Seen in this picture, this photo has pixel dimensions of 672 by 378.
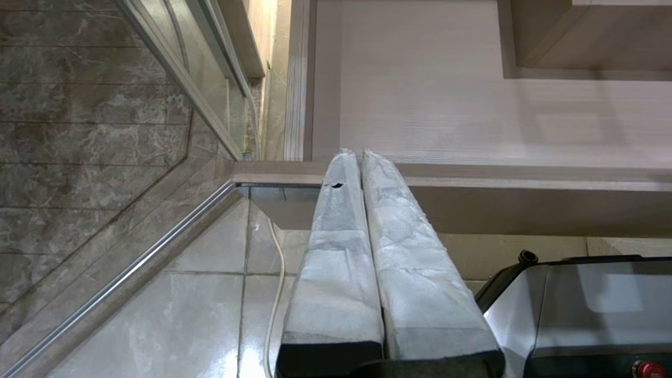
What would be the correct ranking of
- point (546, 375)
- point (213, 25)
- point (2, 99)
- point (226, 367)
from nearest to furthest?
point (546, 375) → point (213, 25) → point (226, 367) → point (2, 99)

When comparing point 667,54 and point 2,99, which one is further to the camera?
point 2,99

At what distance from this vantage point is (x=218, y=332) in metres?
0.660

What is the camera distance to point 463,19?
1.681 feet

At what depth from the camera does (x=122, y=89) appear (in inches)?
29.51

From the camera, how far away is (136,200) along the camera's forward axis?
2.258 feet

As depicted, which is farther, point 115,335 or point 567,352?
point 115,335

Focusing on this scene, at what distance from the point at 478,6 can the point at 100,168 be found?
641 mm

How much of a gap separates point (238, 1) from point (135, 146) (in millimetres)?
338

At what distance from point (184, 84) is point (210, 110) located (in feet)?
0.323

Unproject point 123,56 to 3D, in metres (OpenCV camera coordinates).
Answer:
(-0.403, -0.250, 0.768)

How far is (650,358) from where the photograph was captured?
0.447 metres

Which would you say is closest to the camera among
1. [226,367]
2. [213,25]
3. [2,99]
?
[213,25]

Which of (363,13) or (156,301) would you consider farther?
(156,301)

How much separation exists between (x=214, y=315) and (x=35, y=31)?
650 millimetres

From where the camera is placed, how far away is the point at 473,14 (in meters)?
0.514

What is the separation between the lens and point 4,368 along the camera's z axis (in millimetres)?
635

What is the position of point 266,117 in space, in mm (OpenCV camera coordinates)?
(-128, -128, 747)

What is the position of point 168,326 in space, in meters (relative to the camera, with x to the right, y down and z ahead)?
(-0.271, 0.222, 0.658)

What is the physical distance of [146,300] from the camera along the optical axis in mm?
666

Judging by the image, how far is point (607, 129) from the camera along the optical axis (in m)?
0.483

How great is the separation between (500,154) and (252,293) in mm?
435

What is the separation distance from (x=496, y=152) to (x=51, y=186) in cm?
70.3
